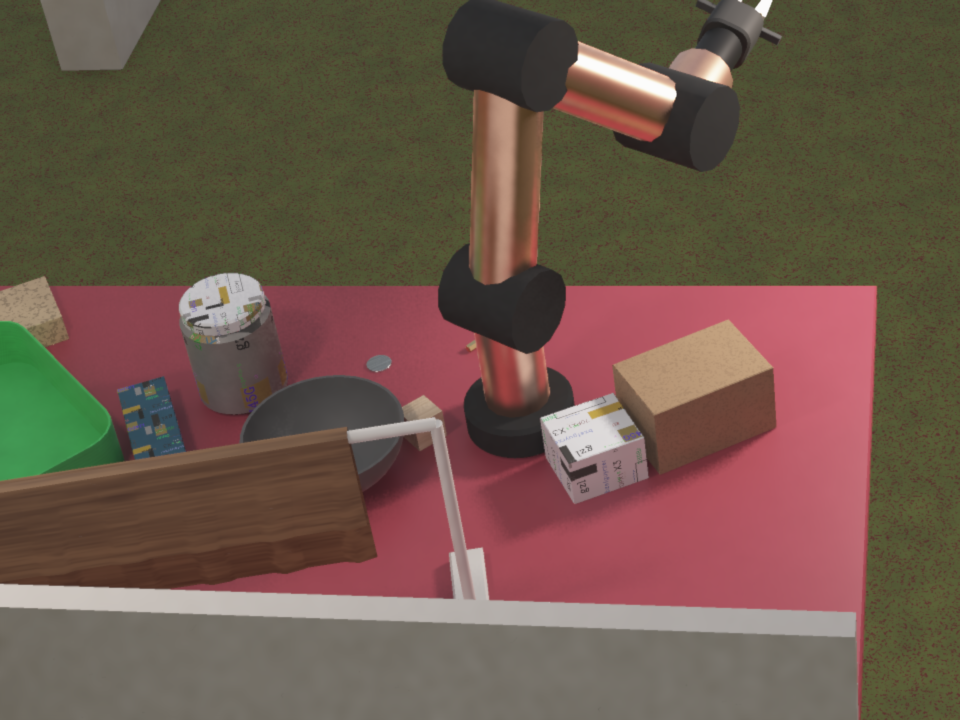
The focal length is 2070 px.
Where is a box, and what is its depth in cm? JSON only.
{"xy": [697, 395], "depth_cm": 184.2}
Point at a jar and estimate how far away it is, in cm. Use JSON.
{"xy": [232, 343], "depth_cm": 195.8}
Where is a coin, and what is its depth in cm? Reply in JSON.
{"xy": [379, 363], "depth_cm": 205.0}
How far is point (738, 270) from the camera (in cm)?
333.6
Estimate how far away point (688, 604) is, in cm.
174.9
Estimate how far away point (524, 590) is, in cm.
178.7
